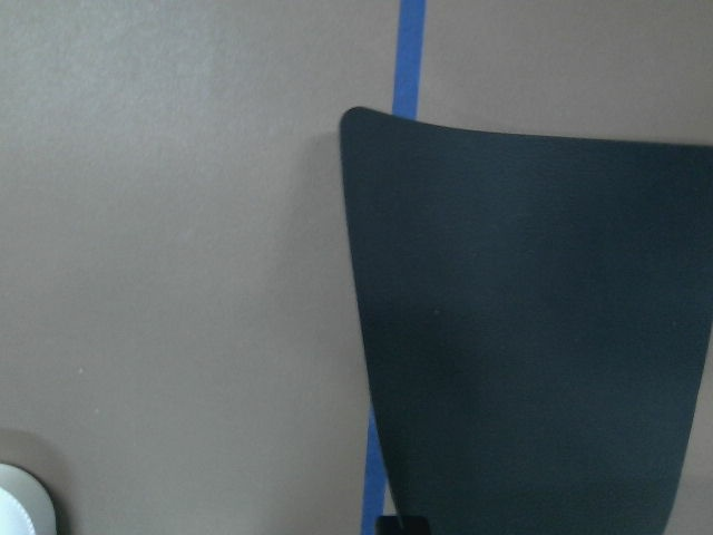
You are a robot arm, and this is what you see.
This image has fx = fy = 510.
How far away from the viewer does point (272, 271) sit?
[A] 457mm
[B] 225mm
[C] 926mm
B
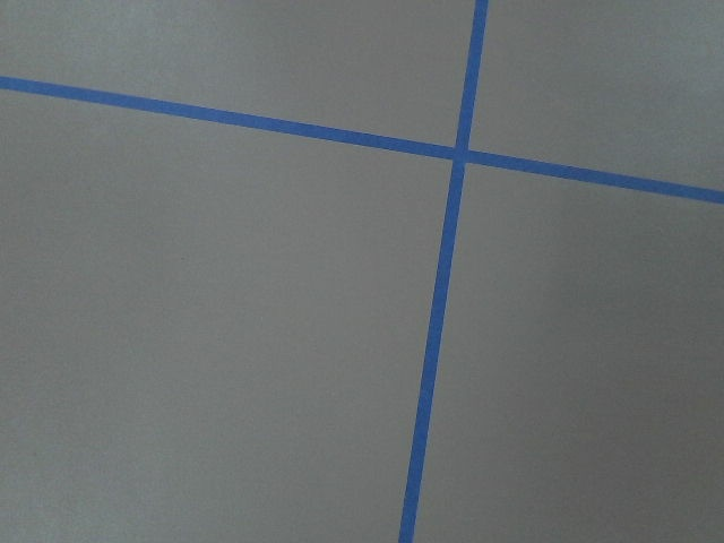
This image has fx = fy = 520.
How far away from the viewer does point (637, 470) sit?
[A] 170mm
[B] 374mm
B
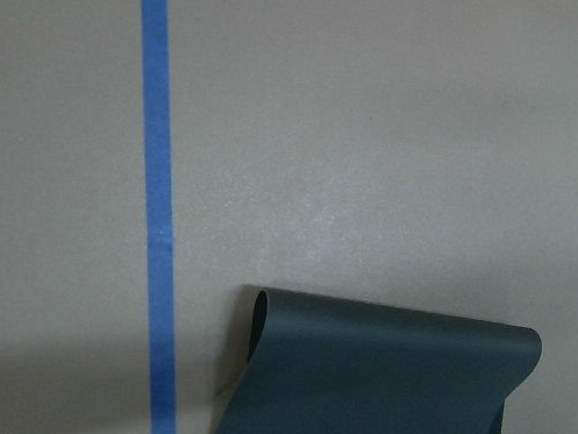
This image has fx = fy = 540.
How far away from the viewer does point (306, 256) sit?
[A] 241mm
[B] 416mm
A
